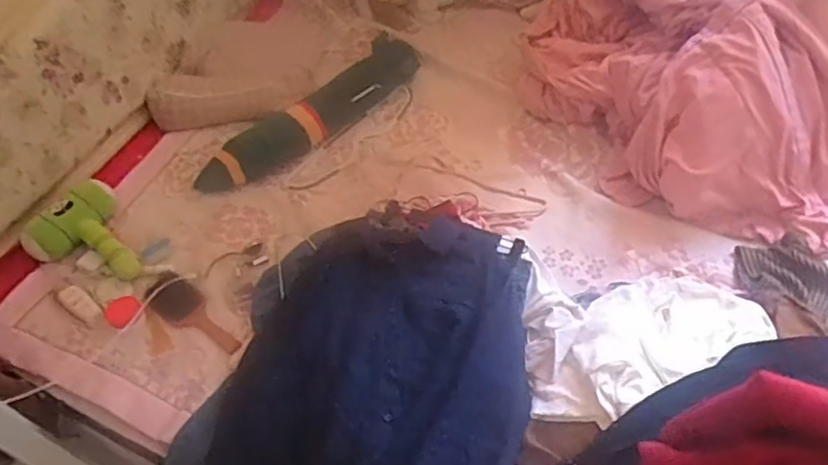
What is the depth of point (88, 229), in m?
1.20
